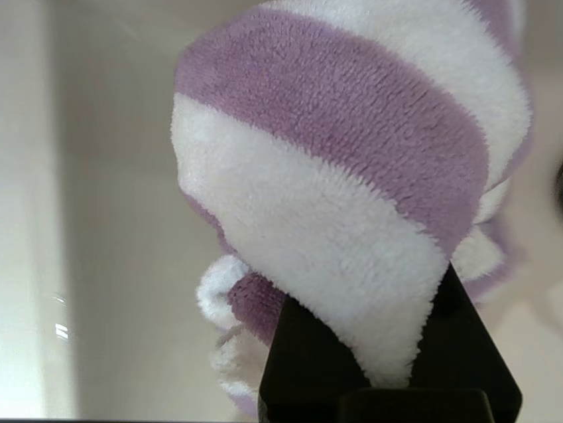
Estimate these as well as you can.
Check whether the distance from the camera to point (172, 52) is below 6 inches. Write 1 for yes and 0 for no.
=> 0
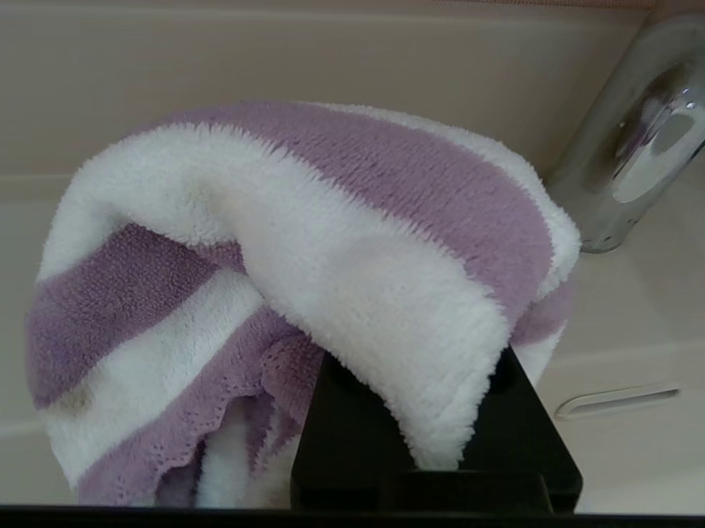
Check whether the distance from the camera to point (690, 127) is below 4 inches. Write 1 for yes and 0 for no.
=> 0
